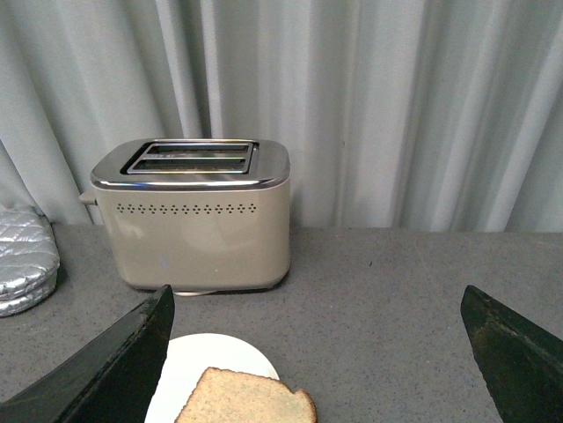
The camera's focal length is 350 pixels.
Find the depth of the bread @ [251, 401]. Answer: I'd say 340 mm.
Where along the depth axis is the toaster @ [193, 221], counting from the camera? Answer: The camera is 429 mm from the toaster @ [193, 221].
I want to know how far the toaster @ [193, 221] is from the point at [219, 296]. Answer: Estimated: 131 mm.
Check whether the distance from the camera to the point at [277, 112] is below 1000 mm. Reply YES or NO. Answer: YES
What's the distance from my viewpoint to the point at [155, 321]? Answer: Looks like 85 mm.
